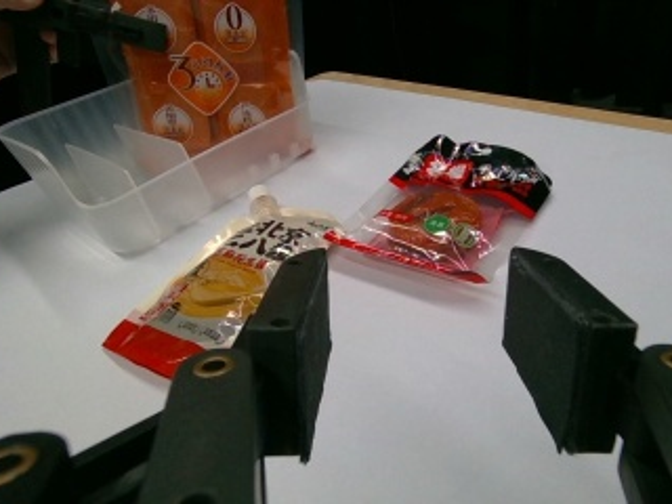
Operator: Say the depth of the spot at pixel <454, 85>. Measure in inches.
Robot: Close to 67.5 in.
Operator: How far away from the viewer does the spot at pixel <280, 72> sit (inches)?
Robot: Its depth is about 16.9 in.
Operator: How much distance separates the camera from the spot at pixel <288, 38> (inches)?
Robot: The depth is 16.5 in.
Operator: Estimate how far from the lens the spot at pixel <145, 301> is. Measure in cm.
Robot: Approximately 31.6 cm.
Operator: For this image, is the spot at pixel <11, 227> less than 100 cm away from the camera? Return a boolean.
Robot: true
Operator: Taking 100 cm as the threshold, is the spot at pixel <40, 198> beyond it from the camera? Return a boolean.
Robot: false
